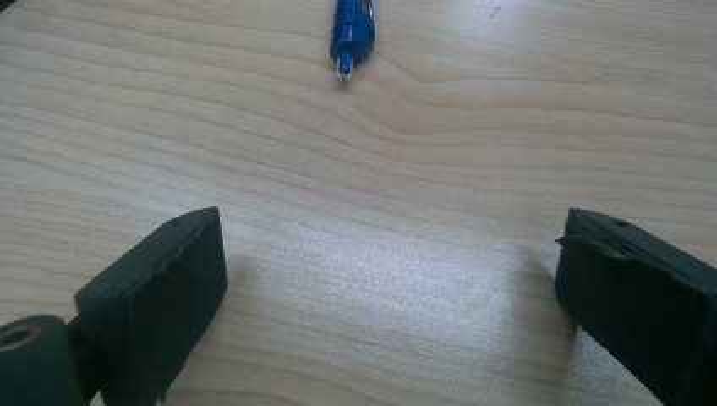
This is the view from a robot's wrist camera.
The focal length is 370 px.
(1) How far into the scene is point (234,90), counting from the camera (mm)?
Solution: 132 millimeters from the camera.
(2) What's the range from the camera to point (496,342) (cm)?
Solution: Around 9.4 centimeters.
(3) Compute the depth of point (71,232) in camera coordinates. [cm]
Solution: Looks like 10.7 centimeters.
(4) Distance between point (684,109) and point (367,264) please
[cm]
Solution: 12.6 centimeters
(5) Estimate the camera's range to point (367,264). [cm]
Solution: Maybe 10.3 centimeters.
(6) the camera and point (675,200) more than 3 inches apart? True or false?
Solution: True
